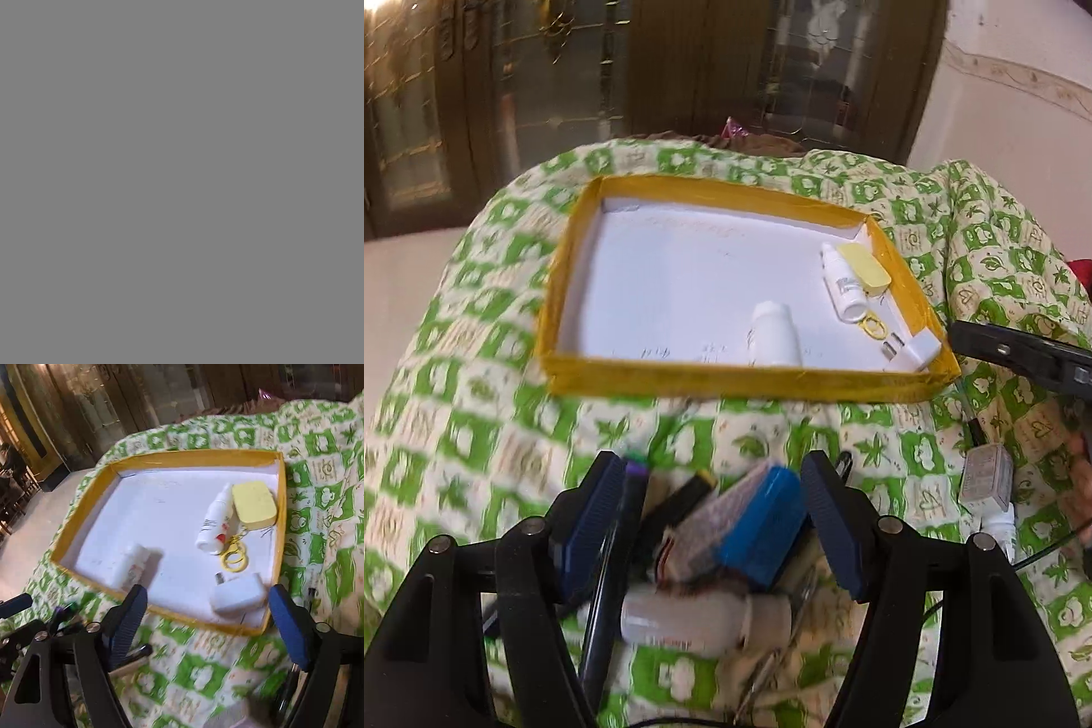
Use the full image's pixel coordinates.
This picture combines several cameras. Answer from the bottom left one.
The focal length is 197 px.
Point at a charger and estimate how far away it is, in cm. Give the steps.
Pixel: (236, 595)
Edge pixels: (211, 608), (264, 585)
Span in pixels = √((264 - 211)² + (608 - 585)²) = 58 px
Physical span ≈ 4.7 cm
Depth = focal length × physical span / span in pixels = 197 × 4.7 / 58 = 16.0 cm
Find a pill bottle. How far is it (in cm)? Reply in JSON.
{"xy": [132, 566], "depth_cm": 20.7}
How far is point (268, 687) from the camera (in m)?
0.129
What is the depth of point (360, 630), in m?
0.070
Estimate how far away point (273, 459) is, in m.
0.248
